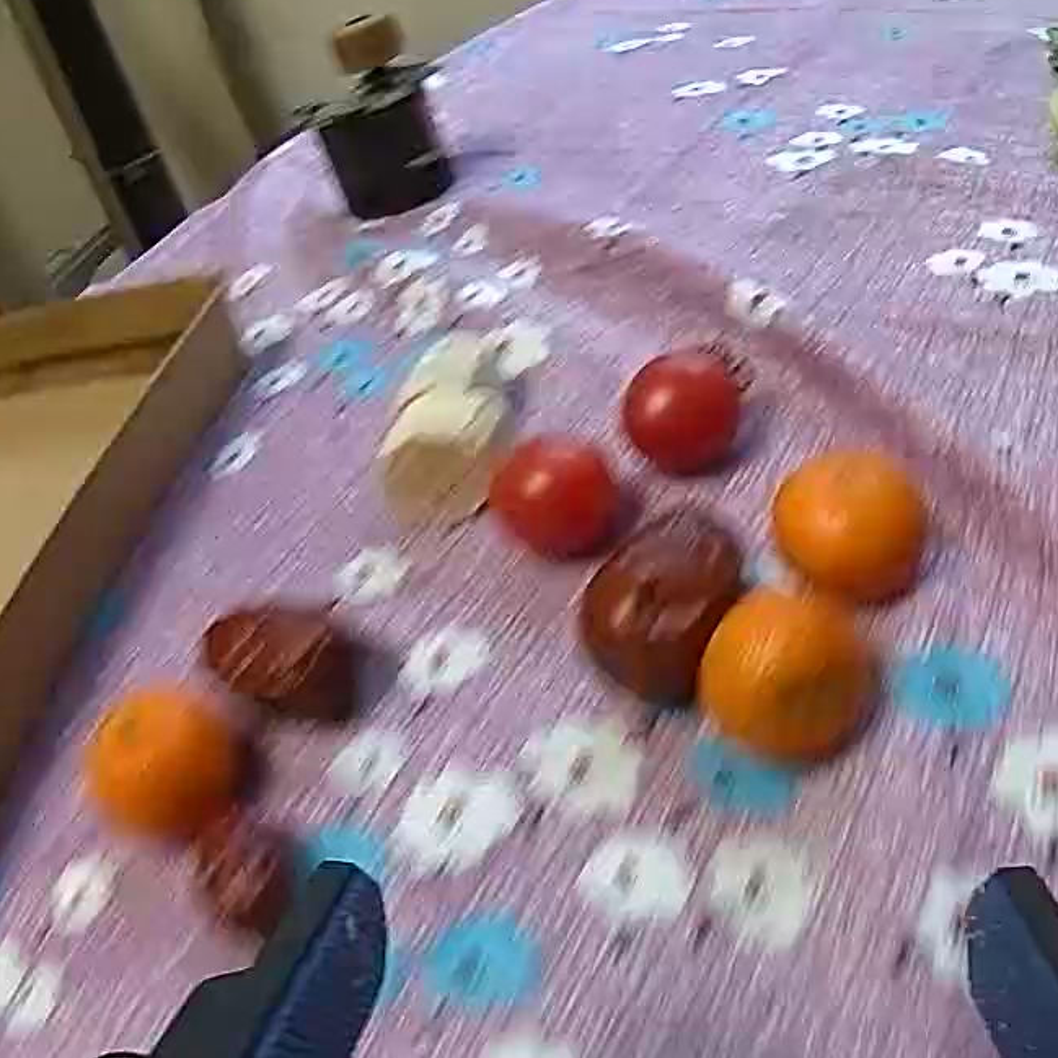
From the image, the width of the orange seen at (786, 665) is estimated at 1.3 inches.
